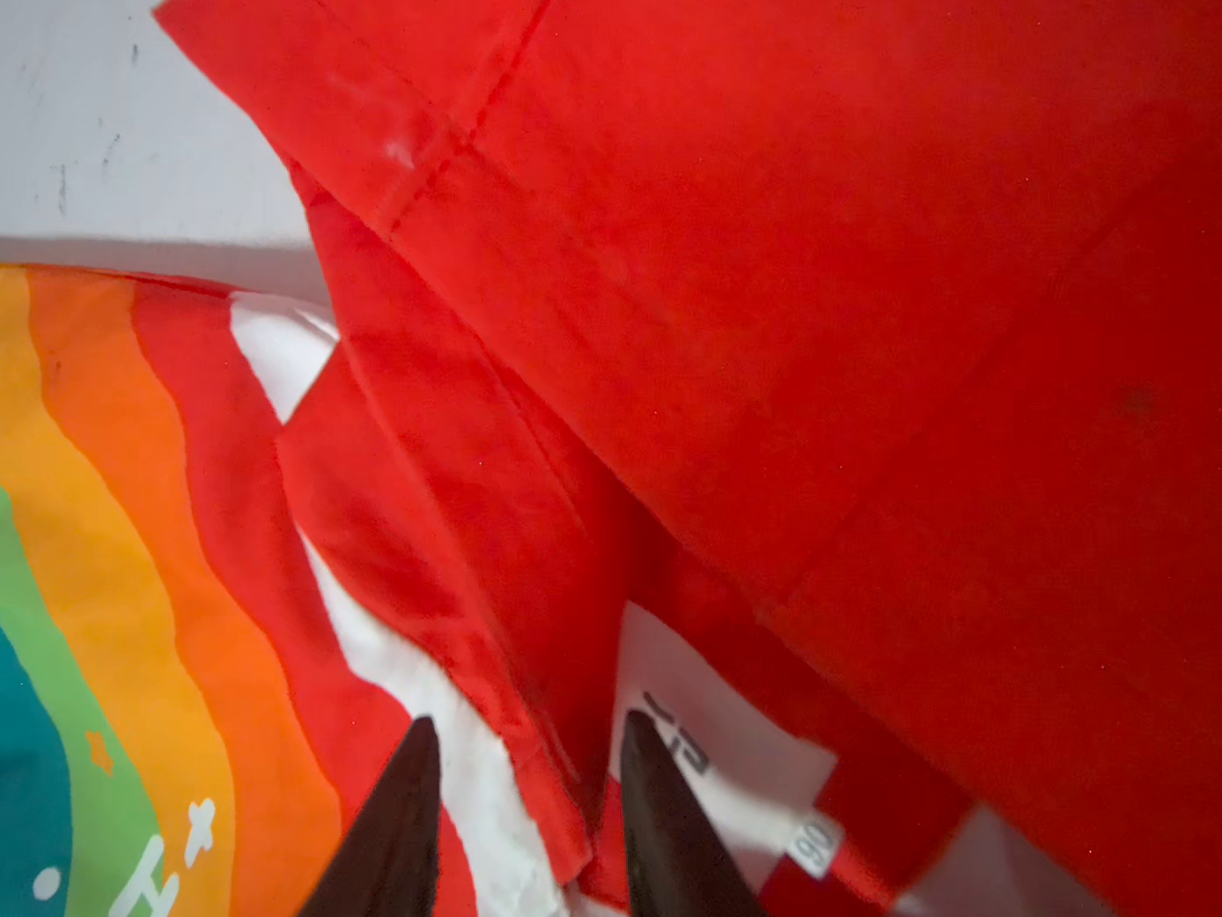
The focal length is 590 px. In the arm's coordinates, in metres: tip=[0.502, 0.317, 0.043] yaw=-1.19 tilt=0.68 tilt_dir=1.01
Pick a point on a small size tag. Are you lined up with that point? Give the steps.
Small size tag: pixel (818, 838)
Going straight down, the gripper lands at: (552, 744)
Error right in the image ≈ 0.039 m
Error up in the image ≈ -0.013 m
Image right, in the arm's axes = (cos(yaw), sin(yaw)) = (cos(-1.19), sin(-1.19)) = (0.372, -0.928)
Image up, in the arm's axes = (-sin(yaw), cos(yaw)) = (0.928, 0.372)
Move = error right * image right + error up * image up = 0.039 * (0.372, -0.928) + (-0.013) * (0.928, 0.372) = (0.002, -0.041) m
Target = tip + move = (0.502, 0.317) + (0.002, -0.041) = (0.504, 0.276) m
Length of the move = sqrt(0.002^2 + (-0.041)^2) = 0.041 m
Lined up (within 0.02 m)? 0.041 >= 0.02, so no
